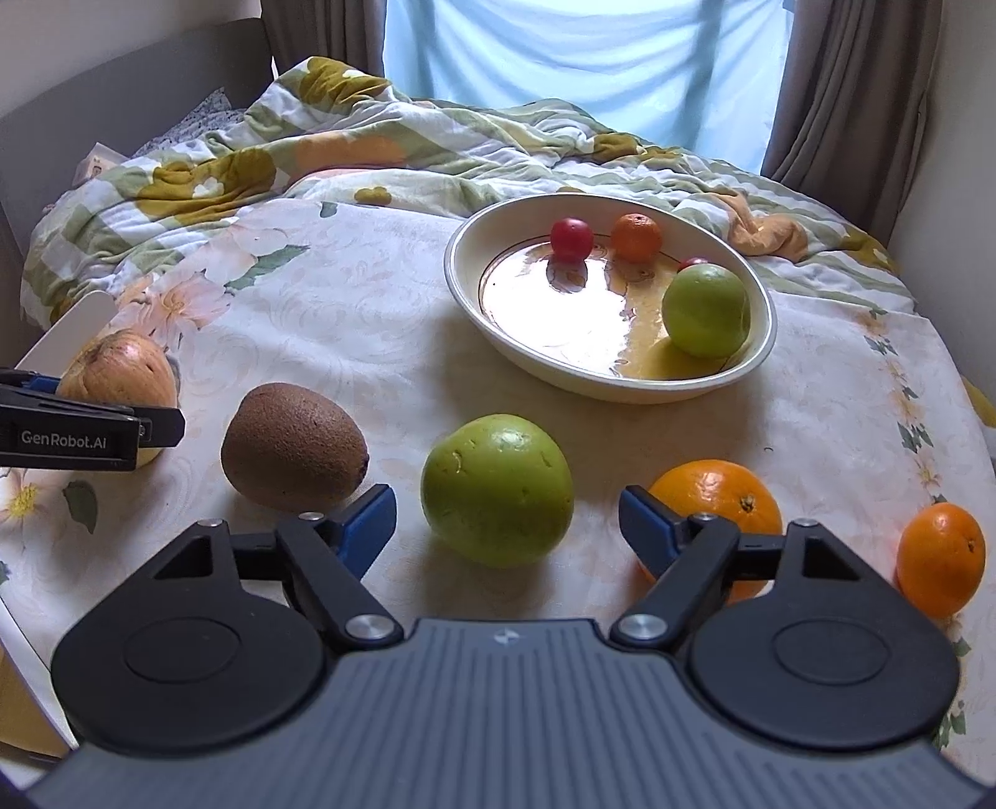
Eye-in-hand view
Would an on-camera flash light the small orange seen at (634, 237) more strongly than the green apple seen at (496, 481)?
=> no
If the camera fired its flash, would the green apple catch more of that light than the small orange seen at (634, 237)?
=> yes
